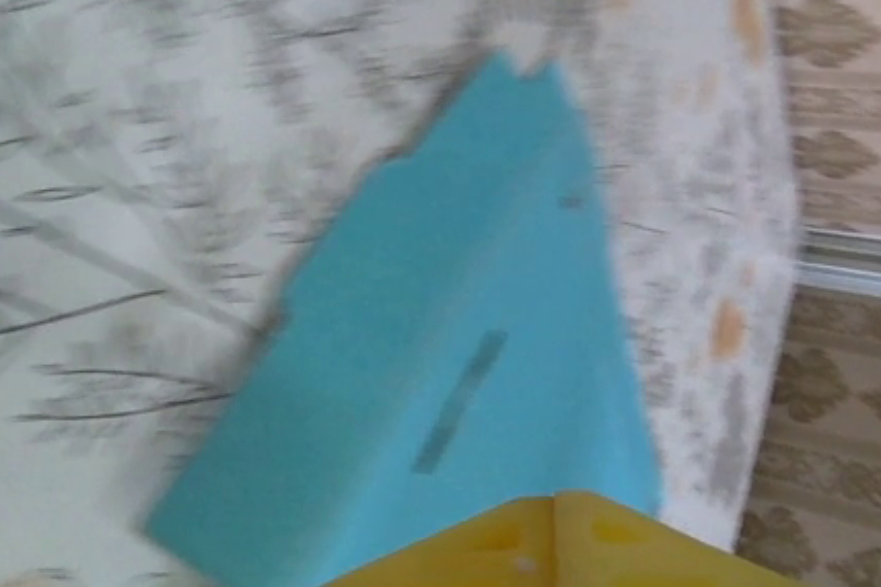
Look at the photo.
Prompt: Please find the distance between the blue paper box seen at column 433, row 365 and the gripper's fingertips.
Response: 71 millimeters

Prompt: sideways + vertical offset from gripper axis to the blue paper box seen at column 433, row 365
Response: 24 millimeters left / 20 millimeters down

